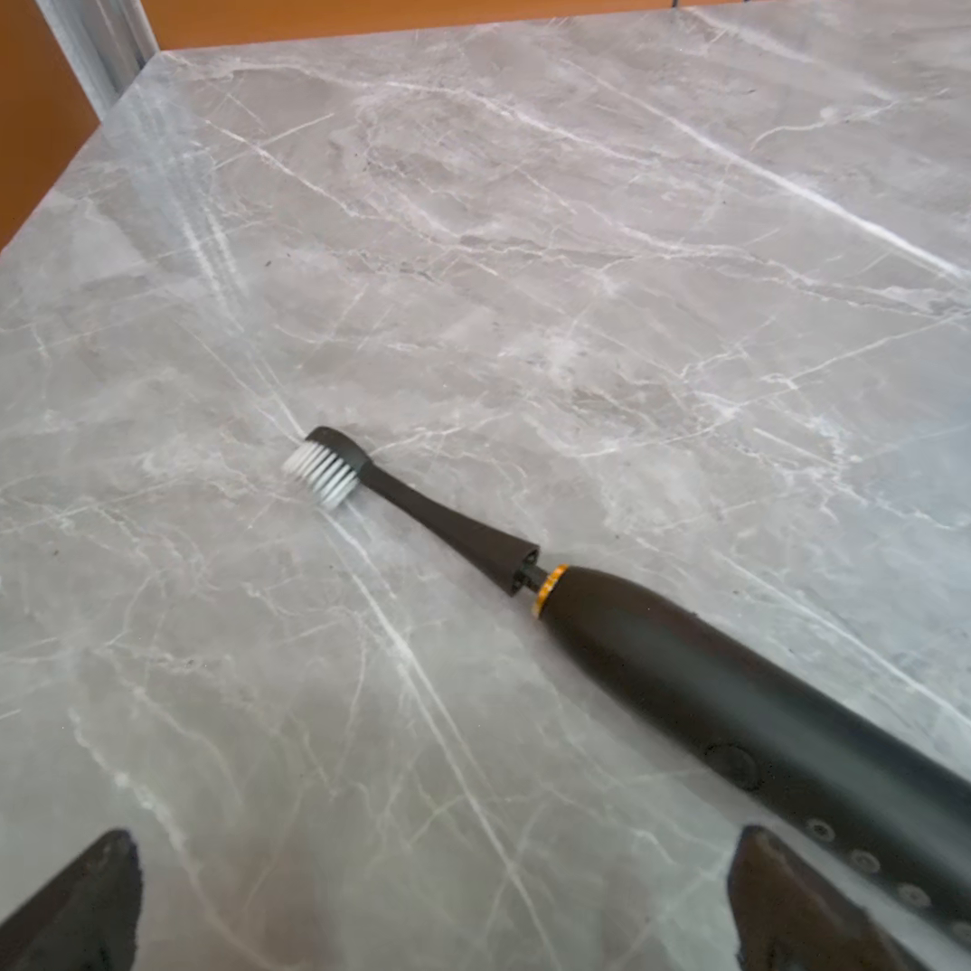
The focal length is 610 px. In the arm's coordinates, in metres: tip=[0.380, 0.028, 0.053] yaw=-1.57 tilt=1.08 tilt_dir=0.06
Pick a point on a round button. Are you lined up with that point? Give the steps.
Round button: at (731, 761)
Spot straight below the gripper: (459, 885)
Gap right in the picture: about 0.053 m
Gap up in the picture: about 0.017 m
Picture right, in the arm's axes = (cos(yaw), sin(yaw)) = (cos(-1.57), sin(-1.57)) = (0.001, -1.000)
Picture up, in the arm's axes = (-sin(yaw), cos(yaw)) = (1.000, 0.001)
Move = gap right * picture right + gap up * picture up = 0.053 * (0.001, -1.000) + 0.017 * (1.000, 0.001) = (0.017, -0.053) m
New position = tip + move = (0.380, 0.028) + (0.017, -0.053) = (0.397, -0.025) m
Length of the move = sqrt(0.017^2 + (-0.053)^2) = 0.056 m
Lined up (within 0.02 m)? 0.056 >= 0.02, so no
